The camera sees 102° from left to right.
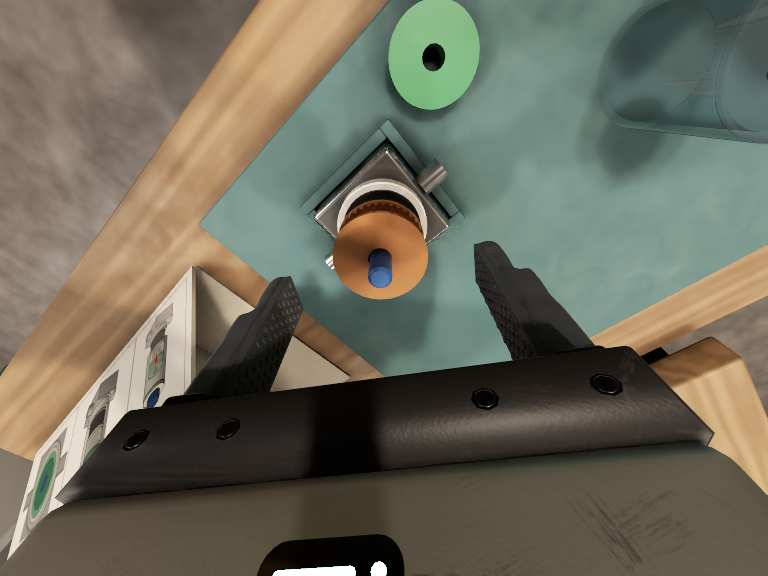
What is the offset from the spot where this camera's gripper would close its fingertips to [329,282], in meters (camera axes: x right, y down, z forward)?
(-0.048, 0.000, 0.126)

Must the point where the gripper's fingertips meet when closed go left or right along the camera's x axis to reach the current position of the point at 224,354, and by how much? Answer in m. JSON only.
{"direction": "left", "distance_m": 0.053}

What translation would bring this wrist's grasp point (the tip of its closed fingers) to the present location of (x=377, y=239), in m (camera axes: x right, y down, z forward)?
(-0.003, -0.021, 0.013)

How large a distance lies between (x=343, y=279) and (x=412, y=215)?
0.176 feet

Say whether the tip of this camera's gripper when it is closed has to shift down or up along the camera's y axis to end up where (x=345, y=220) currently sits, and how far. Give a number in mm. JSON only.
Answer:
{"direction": "up", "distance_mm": 33}

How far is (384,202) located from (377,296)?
0.176 feet

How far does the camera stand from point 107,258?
282 mm

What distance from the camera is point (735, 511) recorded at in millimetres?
37

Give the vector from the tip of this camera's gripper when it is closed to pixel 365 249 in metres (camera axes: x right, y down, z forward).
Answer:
(-0.010, -0.016, 0.016)

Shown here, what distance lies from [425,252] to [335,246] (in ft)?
0.158

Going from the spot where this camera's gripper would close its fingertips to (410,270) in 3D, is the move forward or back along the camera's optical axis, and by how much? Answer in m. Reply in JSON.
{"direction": "forward", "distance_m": 0.022}

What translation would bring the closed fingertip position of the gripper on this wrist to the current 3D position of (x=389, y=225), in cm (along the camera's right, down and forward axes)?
(0.3, -2.7, 0.9)

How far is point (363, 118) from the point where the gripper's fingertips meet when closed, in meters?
0.126

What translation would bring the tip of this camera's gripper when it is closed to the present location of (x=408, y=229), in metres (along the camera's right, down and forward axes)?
(0.013, -0.025, 0.010)

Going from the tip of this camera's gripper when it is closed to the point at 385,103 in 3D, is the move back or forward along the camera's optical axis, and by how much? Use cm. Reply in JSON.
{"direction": "forward", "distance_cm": 5.5}

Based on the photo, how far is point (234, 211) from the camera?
0.808ft

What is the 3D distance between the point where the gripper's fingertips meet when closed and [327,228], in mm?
91

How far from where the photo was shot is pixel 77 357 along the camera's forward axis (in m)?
0.344

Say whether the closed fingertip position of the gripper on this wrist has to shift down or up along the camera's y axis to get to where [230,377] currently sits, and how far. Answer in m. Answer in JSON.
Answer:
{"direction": "down", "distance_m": 0.032}

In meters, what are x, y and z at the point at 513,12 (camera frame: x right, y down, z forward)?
(0.076, -0.161, 0.184)
